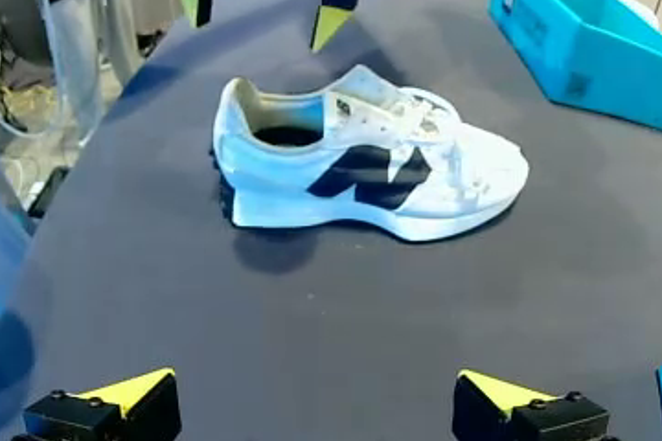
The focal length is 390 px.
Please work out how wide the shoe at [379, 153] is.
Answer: 12.5 cm
